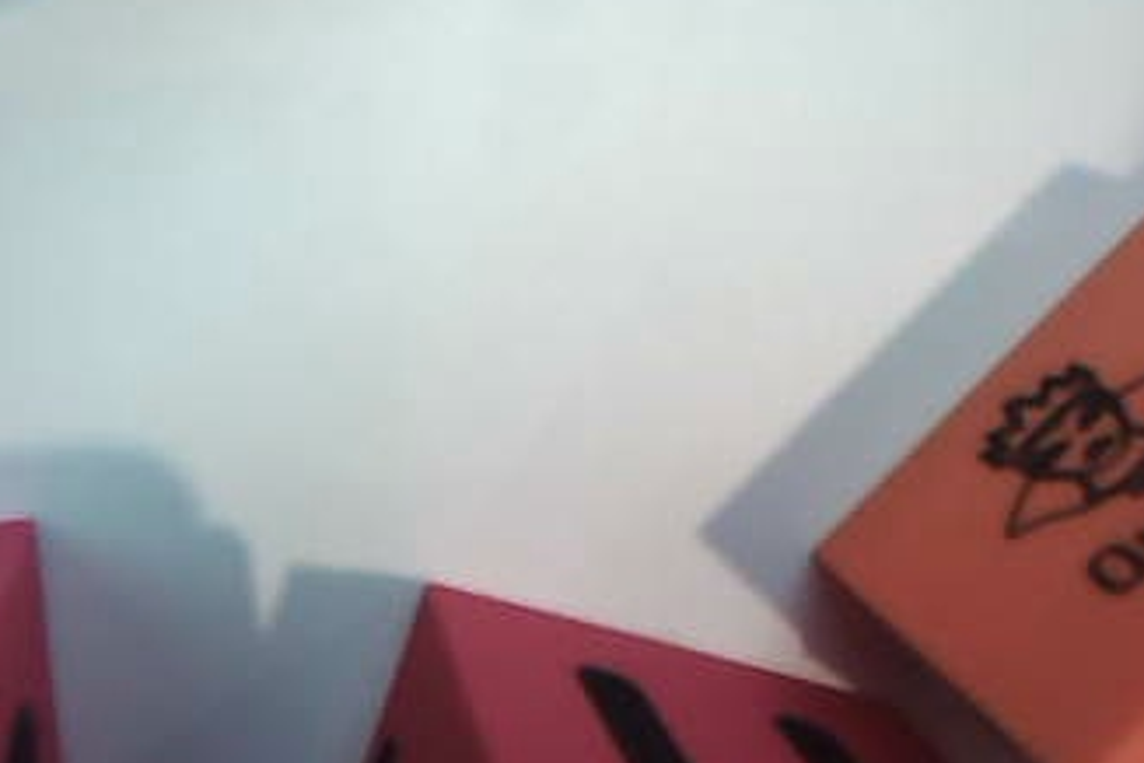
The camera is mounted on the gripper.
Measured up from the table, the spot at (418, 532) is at 0.0 cm.
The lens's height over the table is 14.4 cm.
